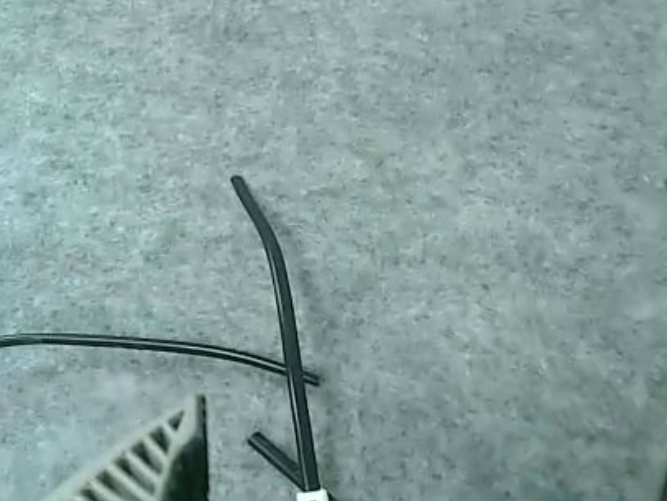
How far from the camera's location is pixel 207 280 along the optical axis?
0.866 feet

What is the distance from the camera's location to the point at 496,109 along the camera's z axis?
29.5 cm

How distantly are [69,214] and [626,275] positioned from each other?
20.2cm

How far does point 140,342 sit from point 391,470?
9.3 cm

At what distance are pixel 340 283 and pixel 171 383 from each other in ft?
0.23

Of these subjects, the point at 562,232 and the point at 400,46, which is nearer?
the point at 562,232

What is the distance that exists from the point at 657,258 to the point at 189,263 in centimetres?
16.5

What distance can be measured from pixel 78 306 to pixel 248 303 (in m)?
0.06

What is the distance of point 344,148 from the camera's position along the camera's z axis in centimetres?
28.7

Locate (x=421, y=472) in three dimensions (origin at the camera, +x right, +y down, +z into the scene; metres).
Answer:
(0.028, 0.071, 0.235)

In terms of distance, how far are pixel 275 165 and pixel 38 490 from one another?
14.2cm

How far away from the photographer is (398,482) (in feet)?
0.77

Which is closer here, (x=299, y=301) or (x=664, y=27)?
(x=299, y=301)

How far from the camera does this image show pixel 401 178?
282 millimetres

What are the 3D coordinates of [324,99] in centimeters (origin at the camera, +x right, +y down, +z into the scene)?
(-0.4, -6.0, 29.7)

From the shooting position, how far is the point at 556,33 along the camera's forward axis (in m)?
0.31

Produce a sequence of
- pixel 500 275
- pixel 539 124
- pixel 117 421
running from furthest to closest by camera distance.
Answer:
pixel 539 124
pixel 500 275
pixel 117 421

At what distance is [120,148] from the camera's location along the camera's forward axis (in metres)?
0.29

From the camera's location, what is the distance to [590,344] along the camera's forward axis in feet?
0.83

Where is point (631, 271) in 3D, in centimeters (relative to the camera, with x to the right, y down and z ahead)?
(10.3, 0.8, 26.5)

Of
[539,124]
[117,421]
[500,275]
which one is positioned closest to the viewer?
[117,421]

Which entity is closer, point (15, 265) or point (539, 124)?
point (15, 265)

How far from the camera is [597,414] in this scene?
0.24m
